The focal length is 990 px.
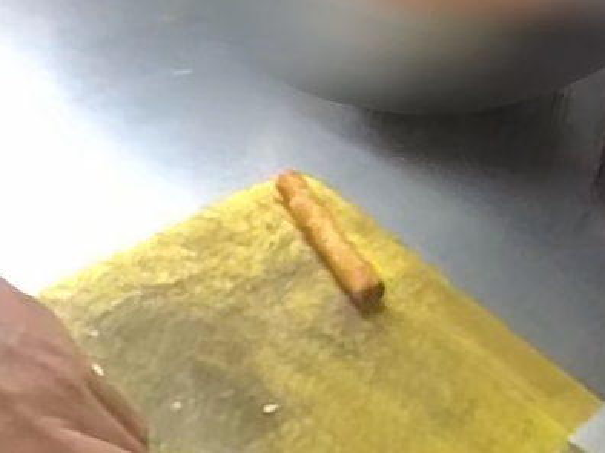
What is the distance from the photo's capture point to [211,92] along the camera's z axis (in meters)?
0.739

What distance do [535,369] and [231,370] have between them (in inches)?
6.20

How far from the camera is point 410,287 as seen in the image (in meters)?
0.550

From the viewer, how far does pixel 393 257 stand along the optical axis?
22.41 inches

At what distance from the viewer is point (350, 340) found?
0.521 metres

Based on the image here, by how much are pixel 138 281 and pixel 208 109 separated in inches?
9.08

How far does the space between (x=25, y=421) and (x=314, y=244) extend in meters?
0.244

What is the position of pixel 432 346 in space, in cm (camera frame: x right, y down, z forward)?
(6.8, 6.3, 52.1)

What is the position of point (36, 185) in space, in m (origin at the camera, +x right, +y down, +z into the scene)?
(-0.222, -0.034, 0.835)

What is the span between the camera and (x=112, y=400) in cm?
38.7

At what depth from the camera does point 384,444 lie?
472 millimetres

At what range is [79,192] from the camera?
81.2 centimetres

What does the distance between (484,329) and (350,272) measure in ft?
0.258

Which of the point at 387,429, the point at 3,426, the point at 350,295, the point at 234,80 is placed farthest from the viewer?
the point at 234,80

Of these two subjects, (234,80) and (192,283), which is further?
(234,80)

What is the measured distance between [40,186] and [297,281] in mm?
361

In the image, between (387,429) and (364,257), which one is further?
(364,257)

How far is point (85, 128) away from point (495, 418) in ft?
1.504

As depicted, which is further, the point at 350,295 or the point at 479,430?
the point at 350,295

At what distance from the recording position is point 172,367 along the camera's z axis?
0.496 metres

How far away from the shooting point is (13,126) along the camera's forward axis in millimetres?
845

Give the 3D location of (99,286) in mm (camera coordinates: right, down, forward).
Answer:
(-111, 33, 542)

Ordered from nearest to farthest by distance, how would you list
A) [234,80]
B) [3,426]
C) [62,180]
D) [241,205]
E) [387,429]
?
[3,426] → [387,429] → [241,205] → [234,80] → [62,180]
